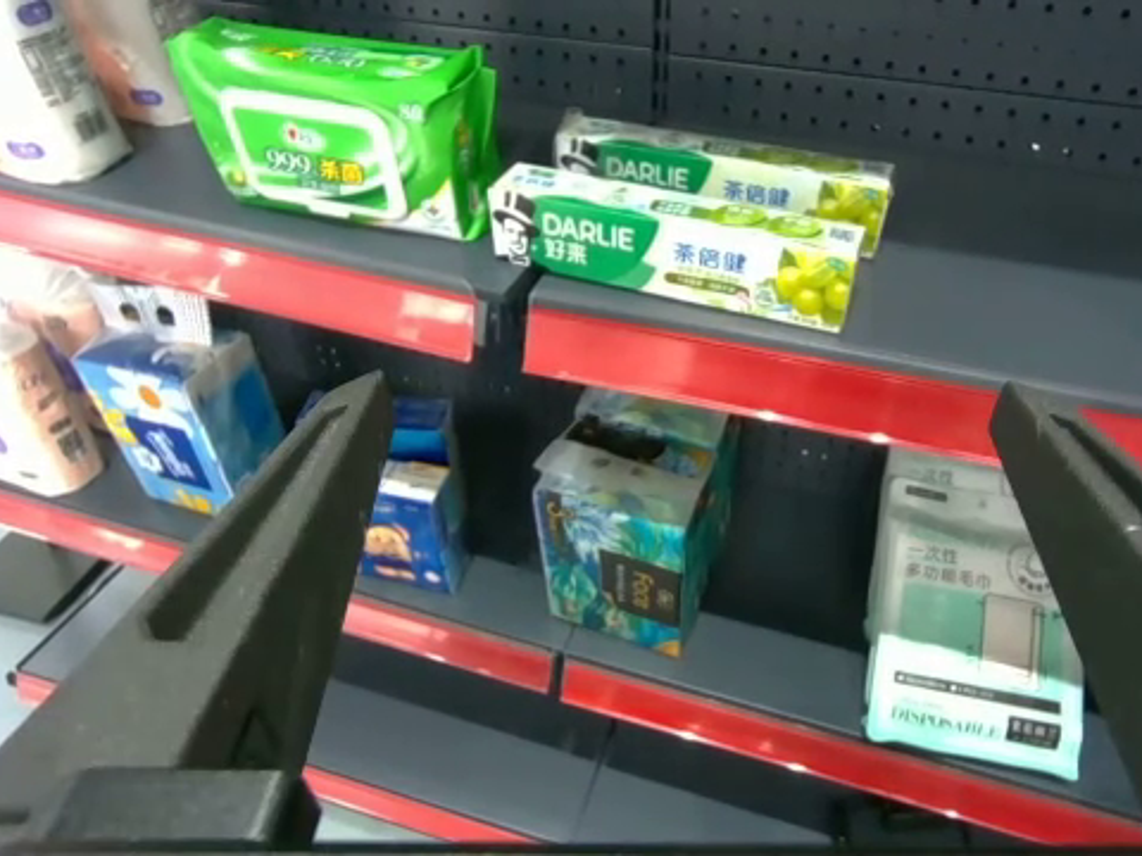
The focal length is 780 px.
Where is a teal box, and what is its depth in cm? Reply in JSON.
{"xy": [182, 393], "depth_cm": 67.5}
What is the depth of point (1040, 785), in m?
0.64
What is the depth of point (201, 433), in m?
0.70
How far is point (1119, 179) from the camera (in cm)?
57.8
